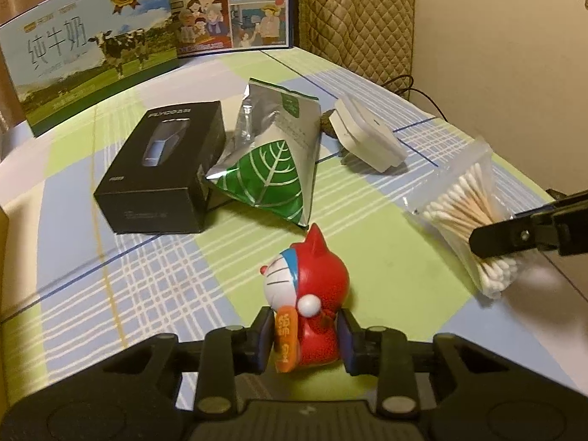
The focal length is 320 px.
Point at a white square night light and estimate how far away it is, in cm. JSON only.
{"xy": [367, 135], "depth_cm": 23.0}
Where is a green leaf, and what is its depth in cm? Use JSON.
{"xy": [269, 169], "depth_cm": 22.2}
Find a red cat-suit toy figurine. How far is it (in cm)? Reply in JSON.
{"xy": [307, 291], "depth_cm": 14.1}
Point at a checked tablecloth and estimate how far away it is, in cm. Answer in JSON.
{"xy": [147, 275], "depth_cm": 20.1}
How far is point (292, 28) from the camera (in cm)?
46.3
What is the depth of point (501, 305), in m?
0.19
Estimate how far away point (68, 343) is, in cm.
16.2
